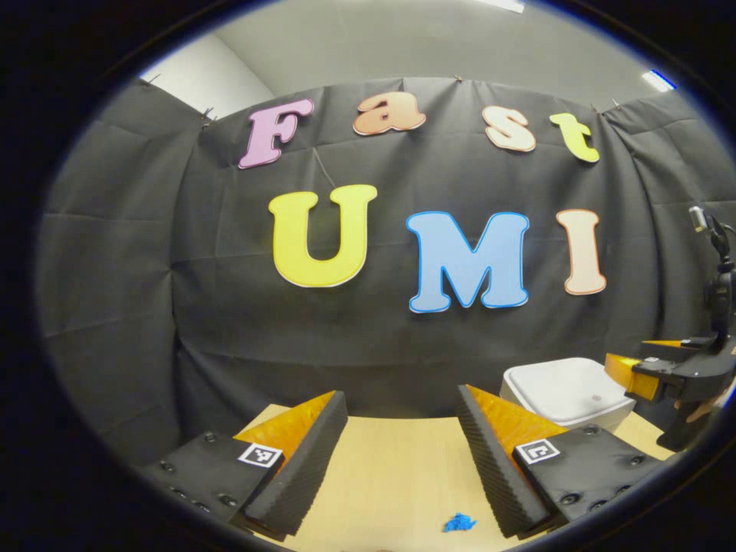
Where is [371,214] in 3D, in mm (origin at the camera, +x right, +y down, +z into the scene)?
(8, -224, 763)

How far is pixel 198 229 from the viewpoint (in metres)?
0.855

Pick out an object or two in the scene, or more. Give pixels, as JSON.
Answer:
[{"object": "bin", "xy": [567, 390]}, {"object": "light wooden desktop", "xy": [391, 476]}, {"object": "small blue crumpled paper", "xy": [458, 523]}]

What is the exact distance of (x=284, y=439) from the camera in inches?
3.17

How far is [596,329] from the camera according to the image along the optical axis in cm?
63.0

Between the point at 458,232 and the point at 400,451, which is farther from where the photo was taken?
the point at 458,232

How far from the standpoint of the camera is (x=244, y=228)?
819 millimetres

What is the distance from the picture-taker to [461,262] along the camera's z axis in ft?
2.364

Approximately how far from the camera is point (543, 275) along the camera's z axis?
68.0cm

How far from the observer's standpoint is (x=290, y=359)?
784 mm

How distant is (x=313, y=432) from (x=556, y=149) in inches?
47.79

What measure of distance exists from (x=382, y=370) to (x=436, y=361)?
0.178m

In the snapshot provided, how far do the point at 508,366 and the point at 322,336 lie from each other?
2.110 feet

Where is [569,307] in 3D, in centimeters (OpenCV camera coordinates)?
(71.7, 12.5, 65.9)

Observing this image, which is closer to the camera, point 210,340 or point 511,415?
point 511,415

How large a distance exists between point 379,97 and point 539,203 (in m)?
0.809

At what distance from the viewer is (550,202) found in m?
0.680
